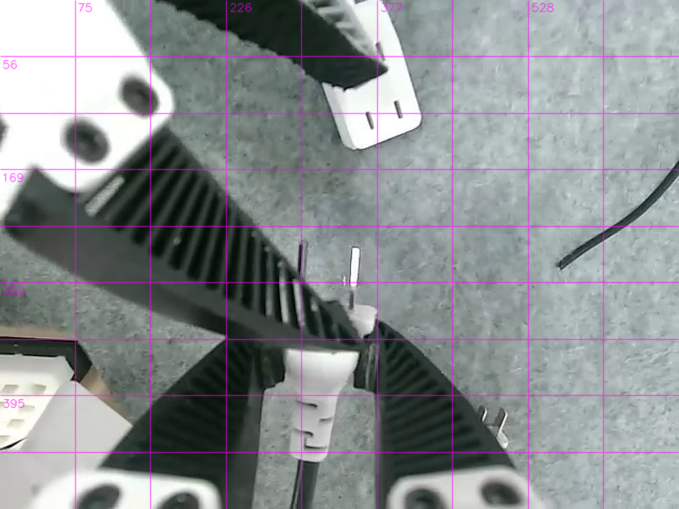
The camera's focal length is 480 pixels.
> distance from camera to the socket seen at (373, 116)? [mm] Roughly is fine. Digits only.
185
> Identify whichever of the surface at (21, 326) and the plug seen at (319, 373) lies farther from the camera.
surface at (21, 326)
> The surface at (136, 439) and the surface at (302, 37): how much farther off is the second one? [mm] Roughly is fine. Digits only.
27
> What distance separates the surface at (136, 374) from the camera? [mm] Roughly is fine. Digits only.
209
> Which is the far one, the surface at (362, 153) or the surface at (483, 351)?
surface at (483, 351)
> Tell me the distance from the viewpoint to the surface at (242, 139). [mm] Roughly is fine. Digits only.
195
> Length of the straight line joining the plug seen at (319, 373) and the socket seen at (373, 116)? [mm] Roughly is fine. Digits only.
110
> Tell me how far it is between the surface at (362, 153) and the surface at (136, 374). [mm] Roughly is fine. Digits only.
138
